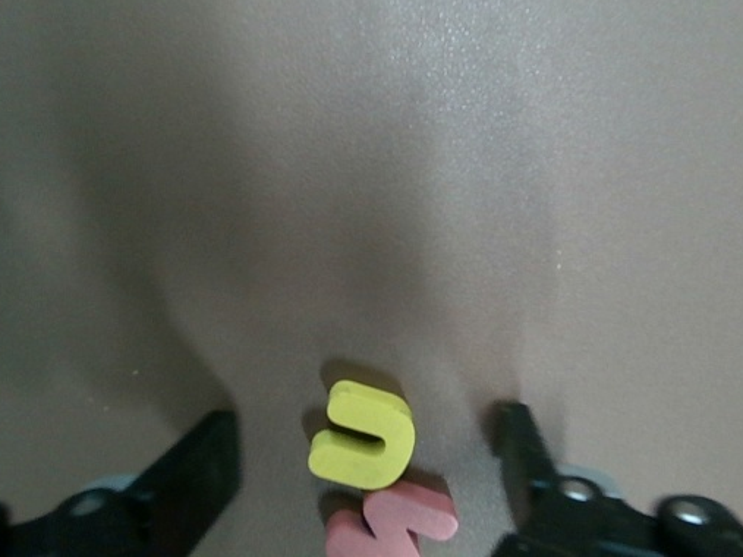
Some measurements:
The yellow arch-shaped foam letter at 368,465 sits 0.9 inches from the gripper's fingertips.
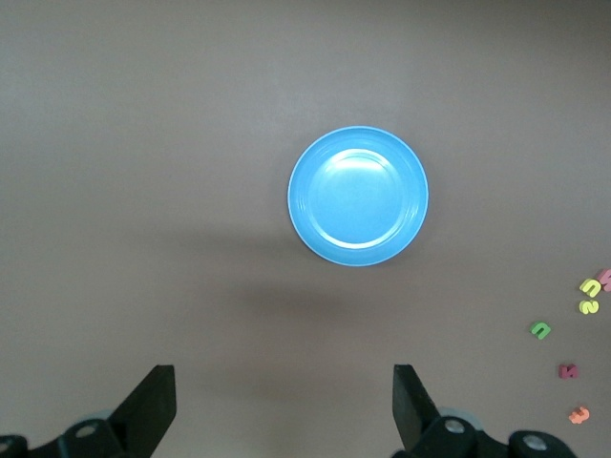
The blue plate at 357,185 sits 15.9 inches from the gripper's fingertips.
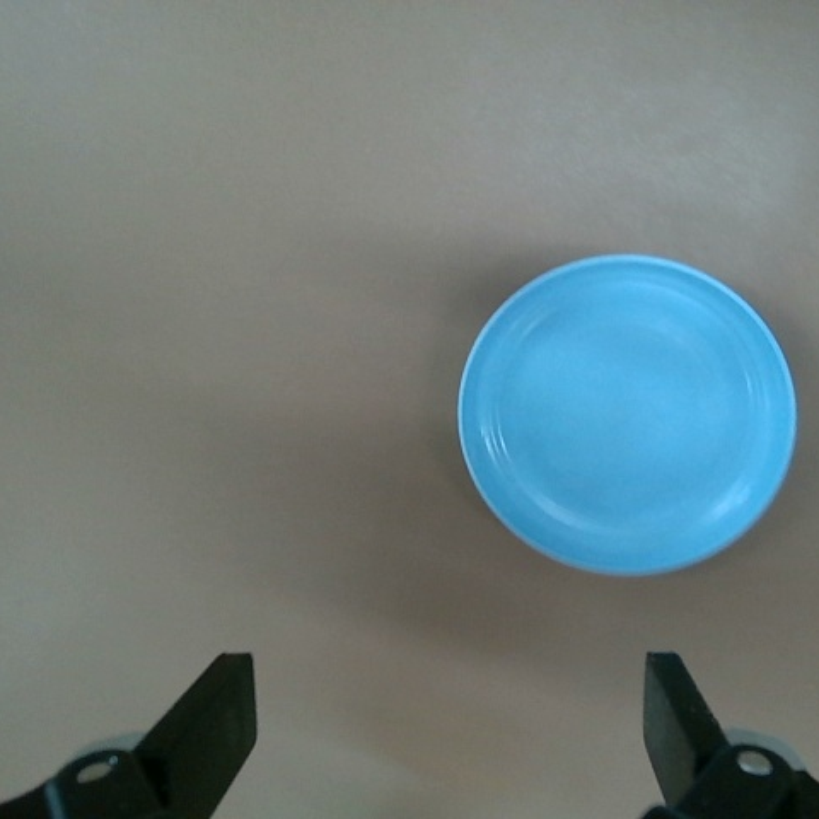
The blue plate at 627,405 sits 10.6 inches from the gripper's fingertips.
